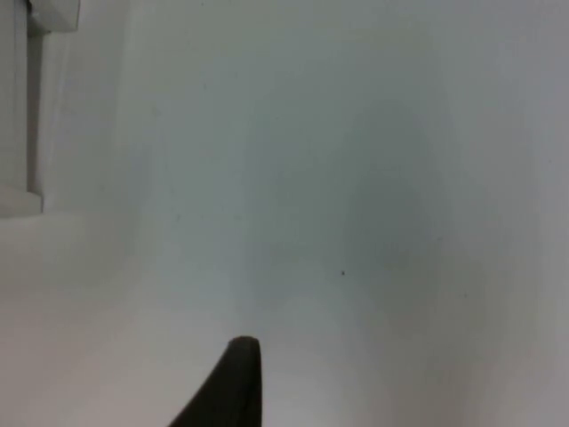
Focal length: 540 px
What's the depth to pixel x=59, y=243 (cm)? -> 35.2
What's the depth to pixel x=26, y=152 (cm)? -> 36.7
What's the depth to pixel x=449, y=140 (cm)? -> 34.5
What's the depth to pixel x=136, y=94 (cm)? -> 37.3
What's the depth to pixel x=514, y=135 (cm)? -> 34.2
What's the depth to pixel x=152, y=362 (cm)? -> 32.8
